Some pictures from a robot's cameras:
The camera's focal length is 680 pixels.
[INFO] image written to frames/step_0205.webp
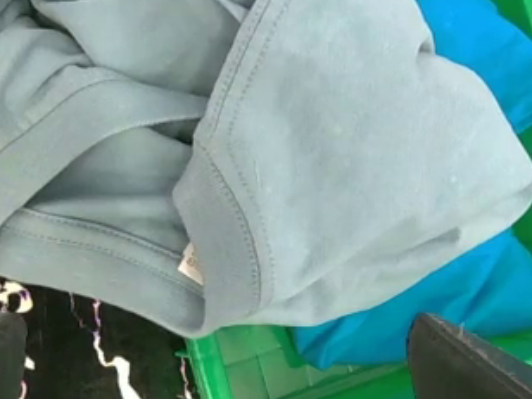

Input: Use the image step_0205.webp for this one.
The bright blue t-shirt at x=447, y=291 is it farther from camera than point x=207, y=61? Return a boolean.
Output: True
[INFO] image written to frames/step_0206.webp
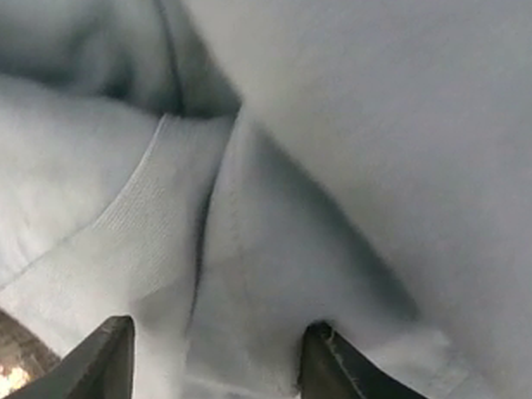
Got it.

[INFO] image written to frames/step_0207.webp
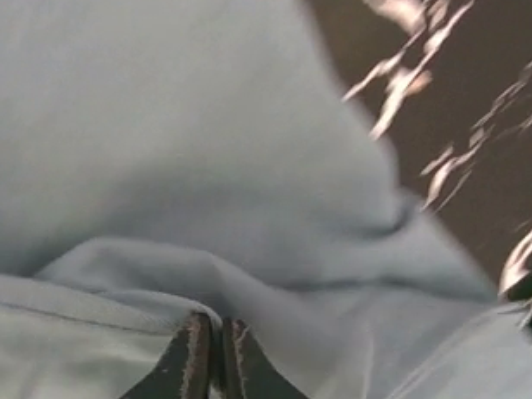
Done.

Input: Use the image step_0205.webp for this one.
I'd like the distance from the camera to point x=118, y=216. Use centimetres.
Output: 26.2 cm.
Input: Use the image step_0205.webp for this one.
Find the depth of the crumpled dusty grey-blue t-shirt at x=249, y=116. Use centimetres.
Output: 24.2 cm.
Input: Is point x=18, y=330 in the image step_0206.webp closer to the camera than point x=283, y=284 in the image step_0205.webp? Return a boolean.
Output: True
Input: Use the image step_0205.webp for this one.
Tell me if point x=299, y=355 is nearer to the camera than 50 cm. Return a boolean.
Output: True
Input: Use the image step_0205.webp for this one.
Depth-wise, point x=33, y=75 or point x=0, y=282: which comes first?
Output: Point x=33, y=75.
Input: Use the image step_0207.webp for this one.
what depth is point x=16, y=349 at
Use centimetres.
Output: 16.4 cm.
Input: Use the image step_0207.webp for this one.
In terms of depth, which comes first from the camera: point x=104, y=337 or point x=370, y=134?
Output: Point x=104, y=337.
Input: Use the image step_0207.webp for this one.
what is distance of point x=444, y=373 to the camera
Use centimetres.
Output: 23.6 cm.
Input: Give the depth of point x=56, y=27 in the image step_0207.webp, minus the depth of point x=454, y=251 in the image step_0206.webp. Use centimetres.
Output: 3.3 cm.
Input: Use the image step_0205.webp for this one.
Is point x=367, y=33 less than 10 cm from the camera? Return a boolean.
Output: False
